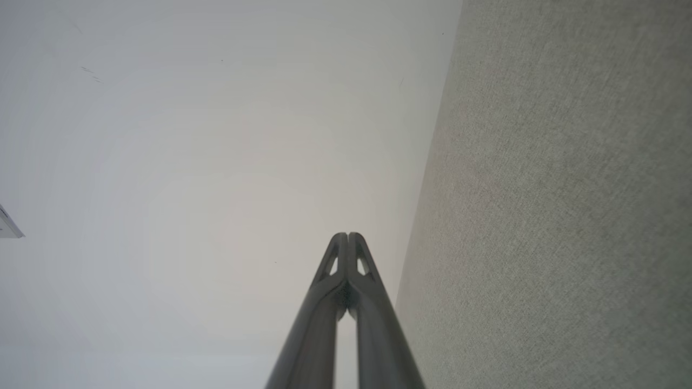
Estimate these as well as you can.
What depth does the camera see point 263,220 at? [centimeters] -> Around 66 centimeters.
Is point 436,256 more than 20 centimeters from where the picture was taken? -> Yes.
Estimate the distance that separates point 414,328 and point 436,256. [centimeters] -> ~17 centimeters
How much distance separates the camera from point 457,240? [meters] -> Maybe 0.27 meters.
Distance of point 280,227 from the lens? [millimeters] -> Point 280,227 sits about 674 millimeters away.
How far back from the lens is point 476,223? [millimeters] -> It's about 235 millimeters away.
